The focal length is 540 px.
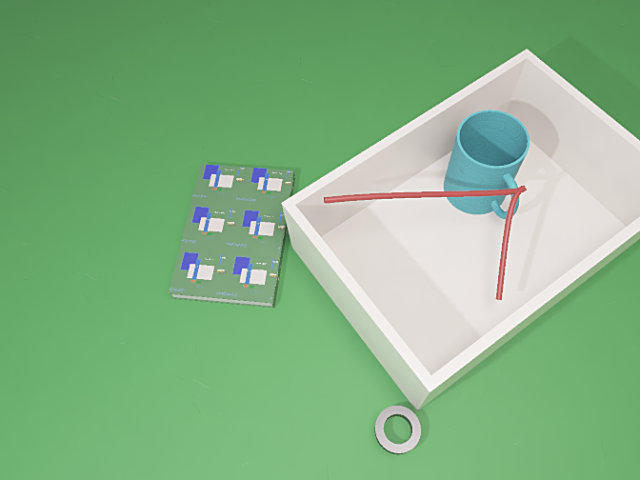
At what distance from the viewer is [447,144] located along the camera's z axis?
0.745 meters

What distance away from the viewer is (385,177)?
706 mm

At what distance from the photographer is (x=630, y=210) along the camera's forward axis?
68.4 cm

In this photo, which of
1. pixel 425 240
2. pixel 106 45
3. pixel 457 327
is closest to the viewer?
pixel 457 327

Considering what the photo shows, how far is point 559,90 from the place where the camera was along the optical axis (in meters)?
0.672

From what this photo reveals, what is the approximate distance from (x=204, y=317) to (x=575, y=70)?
0.663 m

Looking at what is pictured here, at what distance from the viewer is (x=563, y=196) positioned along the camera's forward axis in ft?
2.400

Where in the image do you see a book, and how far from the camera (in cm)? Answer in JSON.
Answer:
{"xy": [233, 236], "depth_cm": 71.7}

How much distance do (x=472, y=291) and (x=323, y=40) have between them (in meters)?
0.481

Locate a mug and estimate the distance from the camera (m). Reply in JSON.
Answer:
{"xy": [490, 148], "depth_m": 0.723}

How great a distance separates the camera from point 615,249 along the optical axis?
570 mm

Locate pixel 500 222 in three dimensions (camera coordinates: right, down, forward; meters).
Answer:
(0.241, -0.023, 0.720)

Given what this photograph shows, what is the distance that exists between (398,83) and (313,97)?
0.133m

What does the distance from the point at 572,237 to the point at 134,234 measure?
23.11 inches

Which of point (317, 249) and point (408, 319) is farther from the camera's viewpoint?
point (408, 319)

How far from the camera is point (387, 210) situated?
29.06 inches

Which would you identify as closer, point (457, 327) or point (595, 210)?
point (457, 327)

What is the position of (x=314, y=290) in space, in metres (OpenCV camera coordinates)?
(-0.007, 0.064, 0.697)

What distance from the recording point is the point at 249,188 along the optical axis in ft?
2.456
